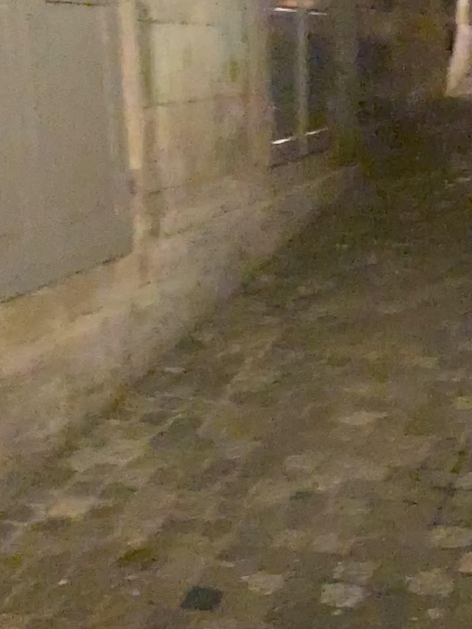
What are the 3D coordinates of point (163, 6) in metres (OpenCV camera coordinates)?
(-0.26, -1.11, 3.93)

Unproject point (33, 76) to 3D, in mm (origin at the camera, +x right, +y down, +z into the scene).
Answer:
(-559, -660, 3052)

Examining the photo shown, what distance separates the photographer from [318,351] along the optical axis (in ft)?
13.0

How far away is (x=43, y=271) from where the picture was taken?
125 inches

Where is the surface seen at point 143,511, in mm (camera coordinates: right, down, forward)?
(-250, 532, 2876)

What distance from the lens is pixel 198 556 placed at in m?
2.65

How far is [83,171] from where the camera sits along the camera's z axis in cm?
339

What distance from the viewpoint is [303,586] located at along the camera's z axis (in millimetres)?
2519

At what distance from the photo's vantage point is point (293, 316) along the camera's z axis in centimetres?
431

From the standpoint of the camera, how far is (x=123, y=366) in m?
3.71

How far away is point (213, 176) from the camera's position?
4.52m

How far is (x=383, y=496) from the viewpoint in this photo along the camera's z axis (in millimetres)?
2906
